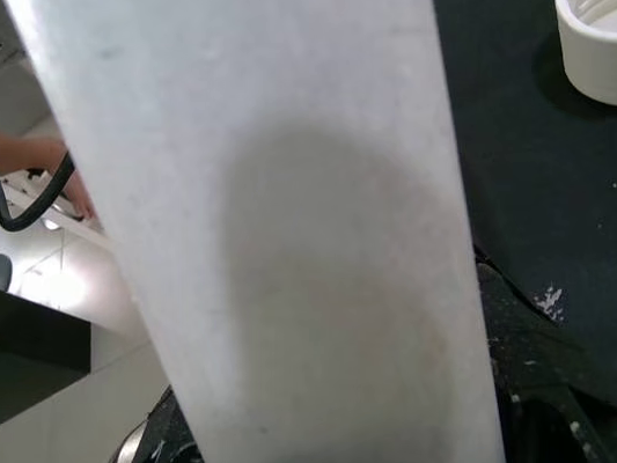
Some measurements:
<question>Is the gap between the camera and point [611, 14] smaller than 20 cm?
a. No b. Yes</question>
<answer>a. No</answer>
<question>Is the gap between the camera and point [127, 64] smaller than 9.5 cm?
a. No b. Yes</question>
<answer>b. Yes</answer>
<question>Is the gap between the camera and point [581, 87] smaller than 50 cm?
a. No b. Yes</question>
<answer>b. Yes</answer>
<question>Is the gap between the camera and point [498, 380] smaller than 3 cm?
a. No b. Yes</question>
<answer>a. No</answer>
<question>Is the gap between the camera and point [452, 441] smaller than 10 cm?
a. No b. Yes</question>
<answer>b. Yes</answer>
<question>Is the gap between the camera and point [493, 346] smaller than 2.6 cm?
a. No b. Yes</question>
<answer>a. No</answer>
